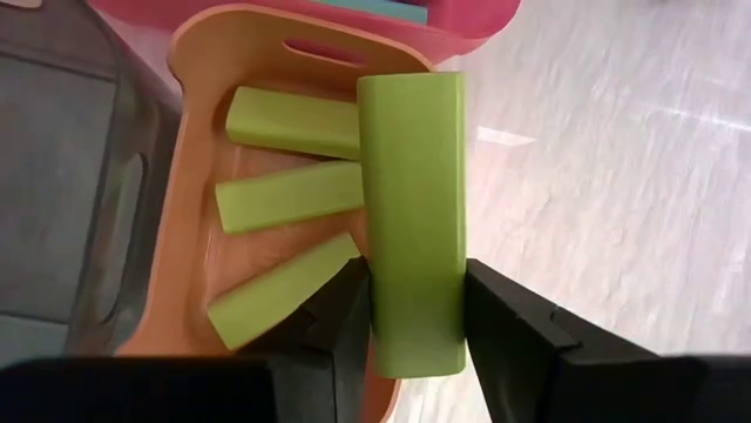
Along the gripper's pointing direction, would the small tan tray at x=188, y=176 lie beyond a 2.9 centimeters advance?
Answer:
Yes.
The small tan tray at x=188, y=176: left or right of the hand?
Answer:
Left.
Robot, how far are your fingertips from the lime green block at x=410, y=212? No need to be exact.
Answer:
About 3 centimeters.
